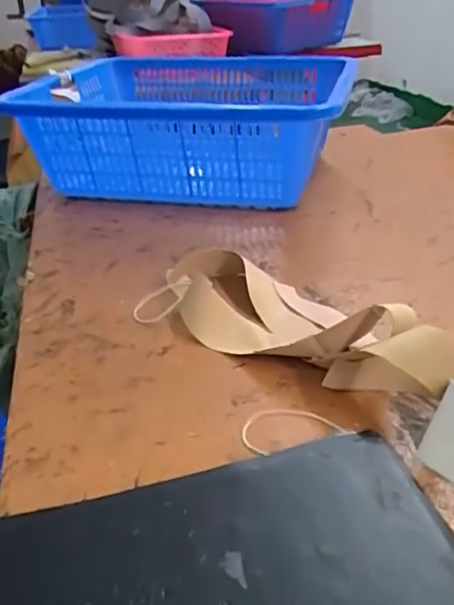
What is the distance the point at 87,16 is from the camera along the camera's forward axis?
72.14 inches

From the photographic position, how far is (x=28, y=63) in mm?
1649

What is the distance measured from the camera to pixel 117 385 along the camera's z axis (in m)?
0.53

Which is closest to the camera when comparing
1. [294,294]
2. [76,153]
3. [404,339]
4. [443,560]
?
[443,560]

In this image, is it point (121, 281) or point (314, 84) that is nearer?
point (121, 281)

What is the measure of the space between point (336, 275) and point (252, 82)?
564mm

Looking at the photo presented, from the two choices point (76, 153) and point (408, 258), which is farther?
point (76, 153)

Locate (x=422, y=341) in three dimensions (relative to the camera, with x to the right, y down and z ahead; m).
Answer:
(0.155, 0.030, 0.444)

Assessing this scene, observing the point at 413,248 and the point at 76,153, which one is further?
the point at 76,153

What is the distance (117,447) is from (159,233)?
1.394ft

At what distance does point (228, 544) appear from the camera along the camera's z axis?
360 mm

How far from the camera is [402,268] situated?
677 millimetres

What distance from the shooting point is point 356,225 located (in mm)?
764

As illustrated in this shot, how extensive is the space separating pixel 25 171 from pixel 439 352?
51.99 inches

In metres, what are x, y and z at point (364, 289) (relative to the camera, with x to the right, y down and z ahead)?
(0.160, -0.015, 0.656)

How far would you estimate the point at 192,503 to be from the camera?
387mm

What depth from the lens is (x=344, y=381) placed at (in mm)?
502

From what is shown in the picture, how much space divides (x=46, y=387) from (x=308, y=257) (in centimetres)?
35.9

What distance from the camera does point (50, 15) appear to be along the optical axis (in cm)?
205.3

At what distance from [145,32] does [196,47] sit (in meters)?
0.14

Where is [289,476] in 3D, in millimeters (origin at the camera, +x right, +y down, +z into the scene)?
(45, 124, 403)

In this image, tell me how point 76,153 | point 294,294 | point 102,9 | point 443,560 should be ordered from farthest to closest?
1. point 102,9
2. point 76,153
3. point 294,294
4. point 443,560

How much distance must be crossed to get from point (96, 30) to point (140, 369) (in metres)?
1.55
